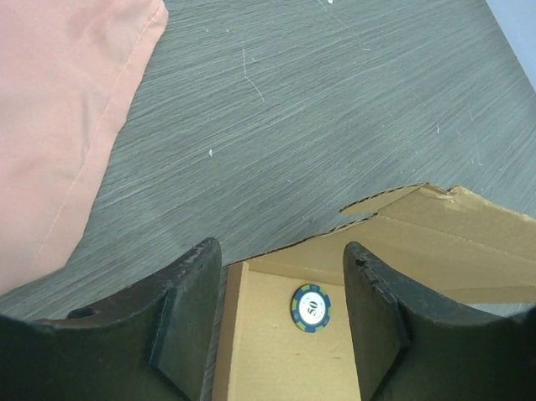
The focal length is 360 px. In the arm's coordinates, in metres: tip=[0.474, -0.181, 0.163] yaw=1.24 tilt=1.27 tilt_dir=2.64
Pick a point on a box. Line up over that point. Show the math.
Box: pixel (470, 247)
Spot straight below the gripper: (190, 284)
Offset right in the picture ≈ 0.108 m
Offset up in the picture ≈ 0.008 m
Picture right, in the arm's axes = (cos(yaw), sin(yaw)) = (cos(1.24), sin(1.24)) = (0.325, 0.946)
Picture up, in the arm's axes = (-sin(yaw), cos(yaw)) = (-0.946, 0.325)
Move = offset right × picture right + offset up × picture up = 0.108 × (0.325, 0.946) + 0.008 × (-0.946, 0.325) = (0.028, 0.105) m
Target = tip + move = (0.474, -0.181) + (0.028, 0.105) = (0.502, -0.076) m
Distance to move = √(0.028² + 0.105²) = 0.109 m
Lined up before moving (within 0.02 m)? 0.109 ≥ 0.02, so no
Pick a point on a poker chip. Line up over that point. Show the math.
Poker chip: pixel (309, 300)
Spot straight below the gripper: (190, 284)
Offset right in the picture ≈ 0.102 m
Offset up in the picture ≈ -0.008 m
Picture right, in the arm's axes = (cos(yaw), sin(yaw)) = (cos(1.24), sin(1.24)) = (0.325, 0.946)
Picture up, in the arm's axes = (-sin(yaw), cos(yaw)) = (-0.946, 0.325)
Move = offset right × picture right + offset up × picture up = 0.102 × (0.325, 0.946) + (-0.008) × (-0.946, 0.325) = (0.041, 0.094) m
Target = tip + move = (0.474, -0.181) + (0.041, 0.094) = (0.515, -0.087) m
Distance to move = √(0.041² + 0.094²) = 0.103 m
Lined up before moving (within 0.02 m)? 0.103 ≥ 0.02, so no
